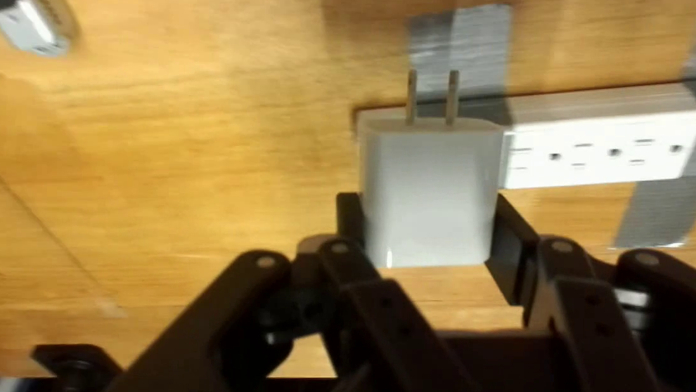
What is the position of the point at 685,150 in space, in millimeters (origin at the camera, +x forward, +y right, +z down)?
(227, 163, -22)

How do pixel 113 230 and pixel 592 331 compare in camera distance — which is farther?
pixel 113 230

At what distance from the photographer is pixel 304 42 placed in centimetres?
23.3

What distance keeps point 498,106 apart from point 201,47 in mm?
156

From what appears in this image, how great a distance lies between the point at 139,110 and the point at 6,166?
4.57 inches

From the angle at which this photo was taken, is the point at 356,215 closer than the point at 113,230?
Yes

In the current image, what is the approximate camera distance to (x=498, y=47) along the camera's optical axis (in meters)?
0.228

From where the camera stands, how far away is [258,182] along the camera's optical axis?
11.87 inches

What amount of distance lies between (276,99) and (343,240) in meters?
0.149

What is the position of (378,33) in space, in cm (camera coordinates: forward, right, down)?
(22.7, 1.5, -7.9)

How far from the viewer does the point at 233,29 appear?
23.0cm

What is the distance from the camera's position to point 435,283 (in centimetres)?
37.2

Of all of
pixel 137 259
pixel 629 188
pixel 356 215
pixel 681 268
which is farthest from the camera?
pixel 137 259

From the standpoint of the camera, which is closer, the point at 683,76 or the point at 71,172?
the point at 683,76

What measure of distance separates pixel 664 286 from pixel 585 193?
19.9 cm

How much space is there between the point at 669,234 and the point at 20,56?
409 millimetres

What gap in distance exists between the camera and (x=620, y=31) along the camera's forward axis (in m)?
0.218

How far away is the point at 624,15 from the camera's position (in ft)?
0.697

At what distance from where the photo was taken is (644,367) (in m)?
0.075

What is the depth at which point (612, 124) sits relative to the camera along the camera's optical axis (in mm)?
225

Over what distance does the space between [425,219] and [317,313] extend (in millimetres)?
47

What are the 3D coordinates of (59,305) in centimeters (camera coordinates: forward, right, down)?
(42.9, -26.8, 10.2)

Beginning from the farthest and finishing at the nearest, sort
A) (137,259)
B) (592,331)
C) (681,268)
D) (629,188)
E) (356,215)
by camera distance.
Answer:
(137,259) → (629,188) → (356,215) → (681,268) → (592,331)
